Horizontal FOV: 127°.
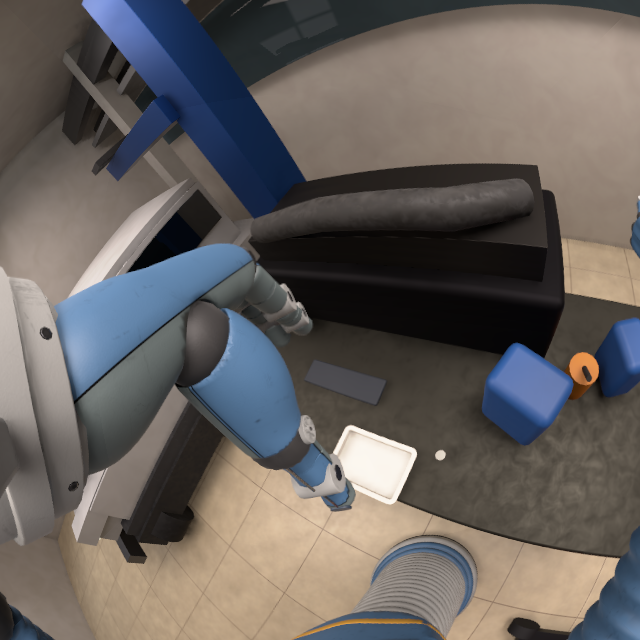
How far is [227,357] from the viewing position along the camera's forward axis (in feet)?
0.364

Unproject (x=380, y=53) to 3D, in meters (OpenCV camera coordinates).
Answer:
(0.416, -1.832, 1.357)

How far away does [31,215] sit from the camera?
2.320 meters

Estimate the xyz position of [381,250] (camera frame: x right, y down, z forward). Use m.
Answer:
(0.190, -0.215, 0.863)

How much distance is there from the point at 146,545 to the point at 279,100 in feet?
14.843

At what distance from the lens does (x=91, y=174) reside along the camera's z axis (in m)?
2.894

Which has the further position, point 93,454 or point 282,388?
point 282,388

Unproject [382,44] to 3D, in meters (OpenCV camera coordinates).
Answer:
(0.422, -1.860, 1.287)

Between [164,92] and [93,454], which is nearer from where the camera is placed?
[93,454]

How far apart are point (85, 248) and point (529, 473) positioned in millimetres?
4952

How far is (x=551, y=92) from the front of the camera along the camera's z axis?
0.986m

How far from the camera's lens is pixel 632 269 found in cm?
133.3

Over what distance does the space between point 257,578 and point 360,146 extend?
139.82 inches

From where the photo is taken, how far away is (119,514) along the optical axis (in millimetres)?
1456

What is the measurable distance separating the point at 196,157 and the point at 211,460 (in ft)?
11.740

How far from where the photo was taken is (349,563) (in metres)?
1.345

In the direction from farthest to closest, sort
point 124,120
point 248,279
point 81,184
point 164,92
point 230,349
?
1. point 81,184
2. point 124,120
3. point 164,92
4. point 248,279
5. point 230,349

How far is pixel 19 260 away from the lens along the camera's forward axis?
90.84 inches

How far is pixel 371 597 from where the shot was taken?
0.651 metres

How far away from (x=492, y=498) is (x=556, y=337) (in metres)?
0.619

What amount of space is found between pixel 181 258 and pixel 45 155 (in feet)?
15.913

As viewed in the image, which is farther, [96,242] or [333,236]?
[96,242]

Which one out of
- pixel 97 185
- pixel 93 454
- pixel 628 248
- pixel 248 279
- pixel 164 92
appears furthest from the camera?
pixel 97 185
